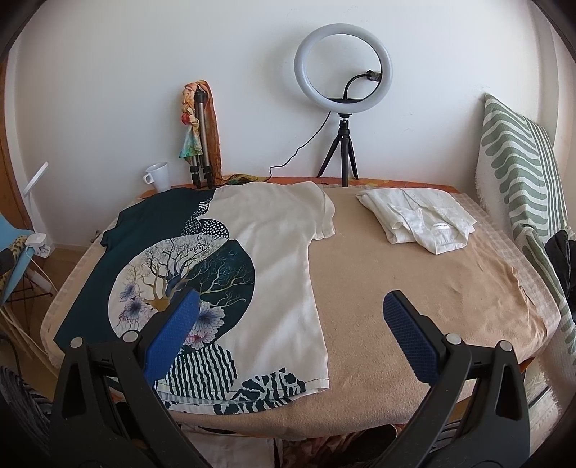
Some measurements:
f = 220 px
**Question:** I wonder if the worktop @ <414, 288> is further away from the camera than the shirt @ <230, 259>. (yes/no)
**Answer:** no

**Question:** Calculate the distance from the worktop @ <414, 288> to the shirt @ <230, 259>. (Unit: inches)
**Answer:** roughly 11.7 in

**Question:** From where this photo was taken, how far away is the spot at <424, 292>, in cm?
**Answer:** roughly 27.7 cm

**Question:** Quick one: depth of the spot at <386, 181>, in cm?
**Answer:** roughly 67.4 cm

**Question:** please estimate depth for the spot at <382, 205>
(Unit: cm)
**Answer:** roughly 41.7 cm

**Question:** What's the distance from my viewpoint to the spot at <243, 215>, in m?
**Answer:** roughly 0.482 m

